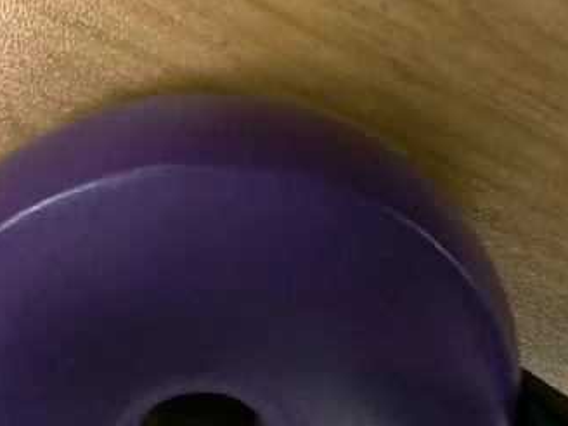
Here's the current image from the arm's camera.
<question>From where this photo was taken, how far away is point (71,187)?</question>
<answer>6.1 cm</answer>
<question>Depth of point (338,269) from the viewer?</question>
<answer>6.8 cm</answer>
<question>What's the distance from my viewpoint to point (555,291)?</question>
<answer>10.1 cm</answer>
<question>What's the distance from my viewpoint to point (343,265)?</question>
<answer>6.8 cm</answer>
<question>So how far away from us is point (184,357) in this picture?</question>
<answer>6.8 cm</answer>
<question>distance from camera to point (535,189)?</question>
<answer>9.3 cm</answer>
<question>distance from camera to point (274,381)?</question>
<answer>7.1 cm</answer>
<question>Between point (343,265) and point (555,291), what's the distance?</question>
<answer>4.7 cm</answer>
